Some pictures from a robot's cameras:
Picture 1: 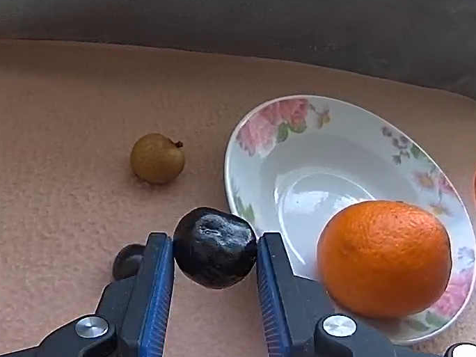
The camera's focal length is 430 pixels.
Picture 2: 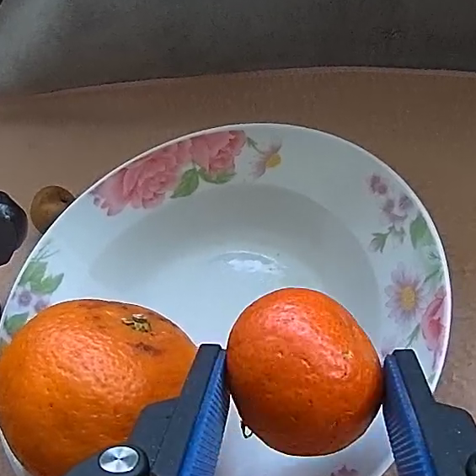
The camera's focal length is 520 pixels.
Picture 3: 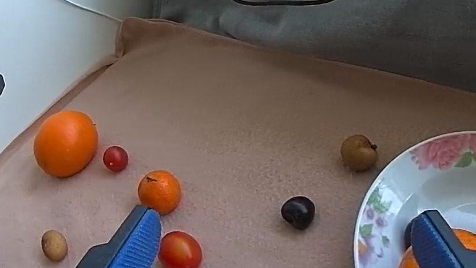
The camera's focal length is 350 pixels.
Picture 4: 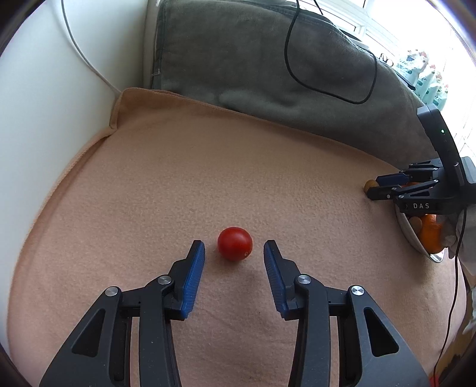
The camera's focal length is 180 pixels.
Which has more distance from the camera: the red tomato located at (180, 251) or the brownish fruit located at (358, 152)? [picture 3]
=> brownish fruit
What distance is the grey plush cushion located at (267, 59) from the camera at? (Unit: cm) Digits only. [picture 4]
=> 19.3
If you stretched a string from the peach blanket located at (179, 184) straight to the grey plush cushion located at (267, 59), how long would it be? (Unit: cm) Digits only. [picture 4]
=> 20.2
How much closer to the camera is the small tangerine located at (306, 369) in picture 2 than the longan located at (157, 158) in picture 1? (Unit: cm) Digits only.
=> 12.4
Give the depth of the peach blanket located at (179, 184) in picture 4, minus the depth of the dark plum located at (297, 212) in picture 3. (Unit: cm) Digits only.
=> -8.0
